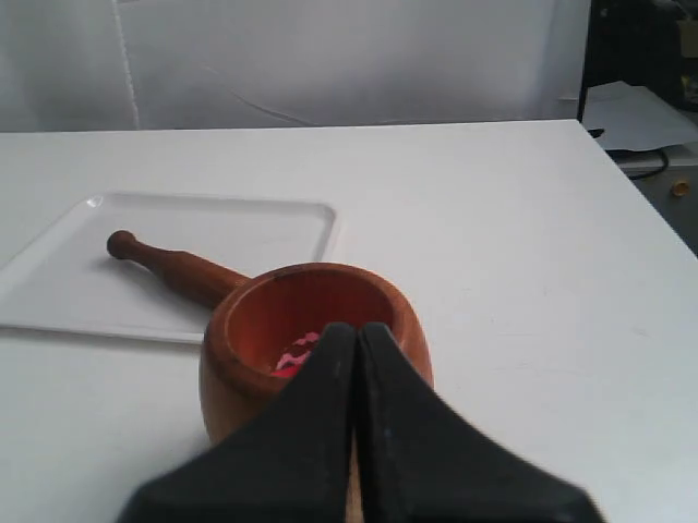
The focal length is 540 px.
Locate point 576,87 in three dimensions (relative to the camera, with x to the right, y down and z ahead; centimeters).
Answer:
(31.2, -20.7, 74.1)

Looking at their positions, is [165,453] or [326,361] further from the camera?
[165,453]

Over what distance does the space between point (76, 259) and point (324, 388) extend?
17.37 inches

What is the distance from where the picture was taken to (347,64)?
0.739 meters

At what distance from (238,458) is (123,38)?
79.2 centimetres

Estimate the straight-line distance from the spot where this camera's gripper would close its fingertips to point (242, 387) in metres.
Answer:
0.095

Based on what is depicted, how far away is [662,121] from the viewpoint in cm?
100.8

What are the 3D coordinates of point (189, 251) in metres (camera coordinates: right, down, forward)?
(-0.139, 0.010, 0.471)

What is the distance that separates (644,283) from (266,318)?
31.1 centimetres

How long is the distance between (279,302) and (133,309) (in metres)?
0.191

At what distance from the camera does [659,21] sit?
113.80 inches

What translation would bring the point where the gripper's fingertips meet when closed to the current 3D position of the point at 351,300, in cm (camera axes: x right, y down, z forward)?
(0.0, -0.4, 14.4)

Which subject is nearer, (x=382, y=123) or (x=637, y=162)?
(x=382, y=123)

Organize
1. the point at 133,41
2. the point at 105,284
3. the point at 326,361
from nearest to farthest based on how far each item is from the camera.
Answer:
1. the point at 326,361
2. the point at 105,284
3. the point at 133,41

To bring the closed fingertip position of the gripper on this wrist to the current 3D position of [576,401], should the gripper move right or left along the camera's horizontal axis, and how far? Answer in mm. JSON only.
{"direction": "right", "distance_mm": 137}

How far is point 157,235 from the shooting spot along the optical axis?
492 mm

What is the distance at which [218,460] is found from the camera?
0.210 ft

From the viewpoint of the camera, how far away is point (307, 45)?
2.392ft

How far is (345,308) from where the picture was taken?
0.879ft

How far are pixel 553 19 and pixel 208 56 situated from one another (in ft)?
1.500

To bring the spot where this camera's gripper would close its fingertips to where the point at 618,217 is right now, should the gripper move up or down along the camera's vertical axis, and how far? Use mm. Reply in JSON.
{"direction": "up", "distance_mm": 54}

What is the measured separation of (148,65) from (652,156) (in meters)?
0.818

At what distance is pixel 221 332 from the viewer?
226 mm

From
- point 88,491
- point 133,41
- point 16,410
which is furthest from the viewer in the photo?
point 133,41

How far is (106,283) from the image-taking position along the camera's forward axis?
435 mm

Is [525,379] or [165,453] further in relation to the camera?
[525,379]

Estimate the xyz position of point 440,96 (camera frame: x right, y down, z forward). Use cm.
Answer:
(12.7, -19.8, 74.7)
